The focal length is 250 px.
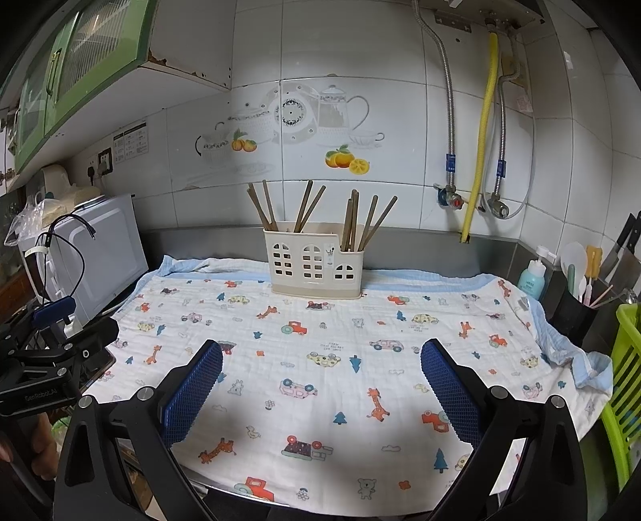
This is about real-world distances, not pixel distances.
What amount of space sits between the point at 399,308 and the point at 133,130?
2.870ft

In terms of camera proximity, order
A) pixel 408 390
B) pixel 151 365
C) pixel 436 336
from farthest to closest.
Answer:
pixel 436 336
pixel 151 365
pixel 408 390

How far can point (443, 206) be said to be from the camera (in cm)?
53.3

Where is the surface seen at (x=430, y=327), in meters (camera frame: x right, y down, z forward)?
(0.205, 0.101, 0.416)

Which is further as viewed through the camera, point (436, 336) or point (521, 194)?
point (521, 194)

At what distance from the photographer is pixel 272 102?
0.458 m

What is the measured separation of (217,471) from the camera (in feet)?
0.639

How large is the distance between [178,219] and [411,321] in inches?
25.94

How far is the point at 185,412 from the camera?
0.066 meters

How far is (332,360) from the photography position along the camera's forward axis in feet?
1.187

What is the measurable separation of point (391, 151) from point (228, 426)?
1.941 feet

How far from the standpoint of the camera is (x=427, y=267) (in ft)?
1.921

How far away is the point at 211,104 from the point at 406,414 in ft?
2.412

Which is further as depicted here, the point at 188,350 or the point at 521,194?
the point at 521,194

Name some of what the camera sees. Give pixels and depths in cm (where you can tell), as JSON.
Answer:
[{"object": "blue soap bottle", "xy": [533, 277]}, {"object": "green basket", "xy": [625, 385]}, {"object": "yellow hose", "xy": [481, 136], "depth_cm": 38.9}]

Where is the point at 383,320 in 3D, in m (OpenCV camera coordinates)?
(0.117, 0.089, 0.442)

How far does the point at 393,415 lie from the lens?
27.0 centimetres

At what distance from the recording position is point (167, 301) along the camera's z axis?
0.495m
